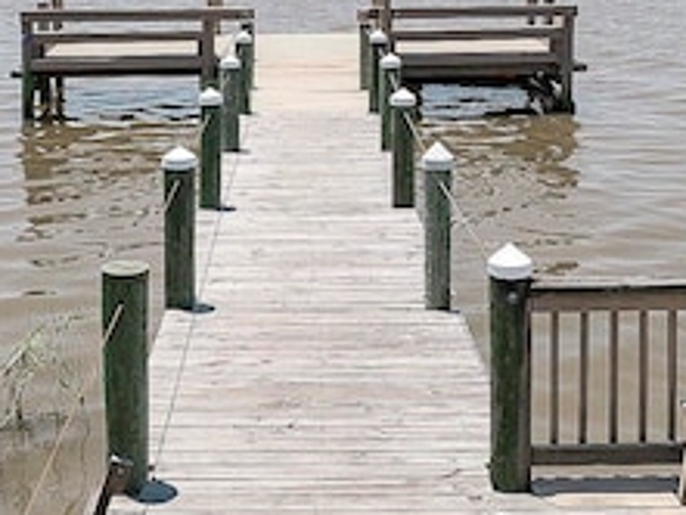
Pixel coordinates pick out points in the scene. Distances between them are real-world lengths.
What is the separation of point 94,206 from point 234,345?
8490 mm

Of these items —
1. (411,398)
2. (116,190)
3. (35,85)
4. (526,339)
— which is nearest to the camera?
(526,339)

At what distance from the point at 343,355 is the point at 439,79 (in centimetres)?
1325

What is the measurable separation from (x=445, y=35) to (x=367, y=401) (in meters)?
14.1

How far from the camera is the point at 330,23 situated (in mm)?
39672

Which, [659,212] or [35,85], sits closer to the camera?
[659,212]

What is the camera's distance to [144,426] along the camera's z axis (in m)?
6.69

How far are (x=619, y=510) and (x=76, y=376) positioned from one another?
5013 millimetres

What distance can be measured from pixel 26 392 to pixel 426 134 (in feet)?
37.6

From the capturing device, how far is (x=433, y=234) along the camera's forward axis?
30.9 feet

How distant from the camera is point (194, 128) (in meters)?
21.9

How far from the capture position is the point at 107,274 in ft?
21.9

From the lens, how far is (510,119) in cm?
2296

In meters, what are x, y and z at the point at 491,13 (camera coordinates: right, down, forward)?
(1.96, -3.21, 21.05)

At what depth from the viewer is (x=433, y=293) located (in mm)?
9480

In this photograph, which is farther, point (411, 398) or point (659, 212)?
point (659, 212)

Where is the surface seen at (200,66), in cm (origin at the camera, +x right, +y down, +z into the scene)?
(-188, -251, 2084)

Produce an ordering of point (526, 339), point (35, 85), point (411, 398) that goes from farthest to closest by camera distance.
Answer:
1. point (35, 85)
2. point (411, 398)
3. point (526, 339)

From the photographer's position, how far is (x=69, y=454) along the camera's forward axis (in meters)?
9.44

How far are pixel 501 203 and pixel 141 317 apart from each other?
1092 centimetres

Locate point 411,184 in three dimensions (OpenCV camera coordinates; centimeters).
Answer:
(53, -57, 1236)

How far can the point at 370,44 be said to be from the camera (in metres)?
18.3

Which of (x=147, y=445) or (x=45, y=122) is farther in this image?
(x=45, y=122)
